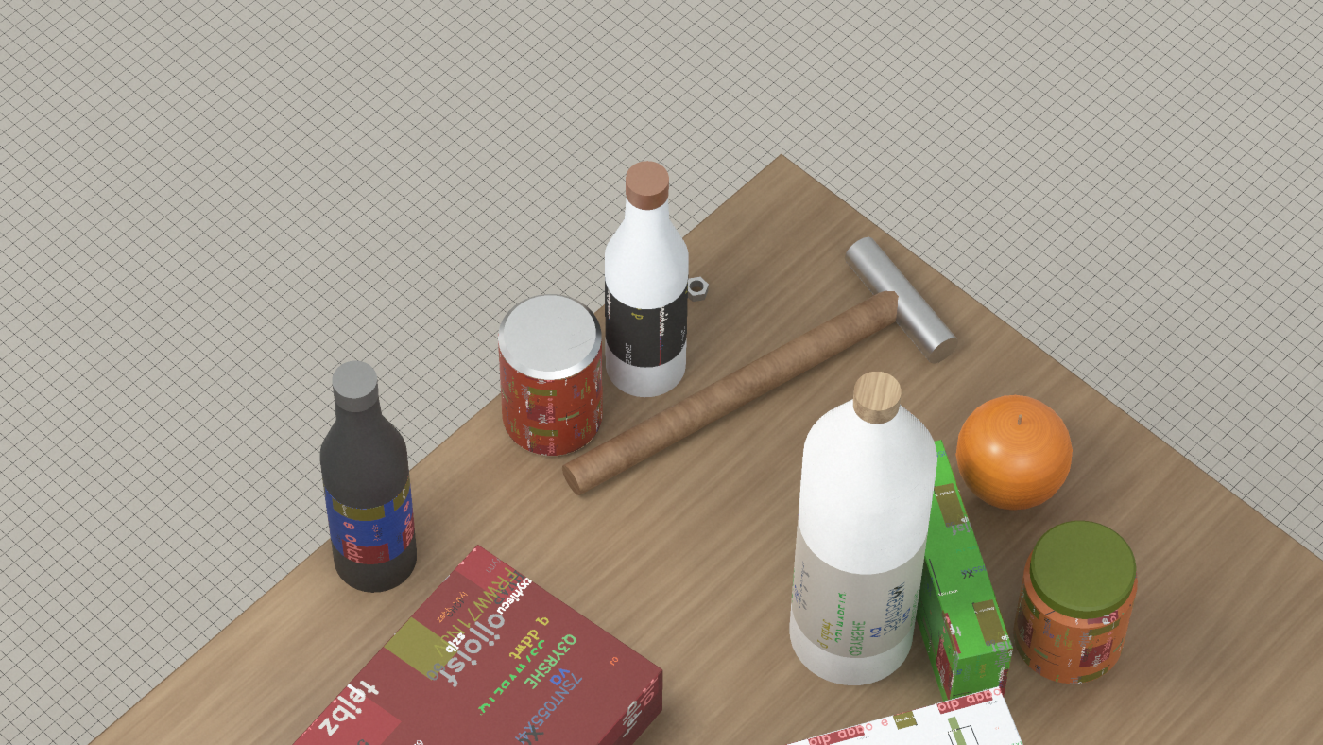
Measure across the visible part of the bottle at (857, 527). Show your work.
True size ≈ 8.5 cm
Endpoints: (798, 521), (926, 534)
Size in the image = √((926 − 798)² + (534 − 521)²) = 129 px
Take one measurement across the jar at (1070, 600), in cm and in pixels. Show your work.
True size ≈ 7.7 cm
Endpoints: (1020, 588), (1131, 615)
Size in the image = √((1131 − 1020)² + (615 − 588)²) = 114 px
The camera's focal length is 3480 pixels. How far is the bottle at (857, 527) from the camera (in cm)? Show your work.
Depth = focal length × true size ÷ size in the image = 3480 × 8.5 ÷ 129 = 229.3 cm
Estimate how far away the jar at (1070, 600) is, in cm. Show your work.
Depth = focal length × true size ÷ size in the image = 3480 × 7.7 ÷ 114 = 235.1 cm
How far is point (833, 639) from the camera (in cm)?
240.0
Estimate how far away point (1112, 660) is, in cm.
244.0
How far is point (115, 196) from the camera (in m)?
3.628
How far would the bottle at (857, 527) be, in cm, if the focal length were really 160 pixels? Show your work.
Depth = focal length × true size ÷ size in the image = 160 × 8.5 ÷ 129 = 10.5 cm
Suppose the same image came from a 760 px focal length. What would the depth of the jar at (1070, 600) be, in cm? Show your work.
Depth = focal length × true size ÷ size in the image = 760 × 7.7 ÷ 114 = 51.3 cm
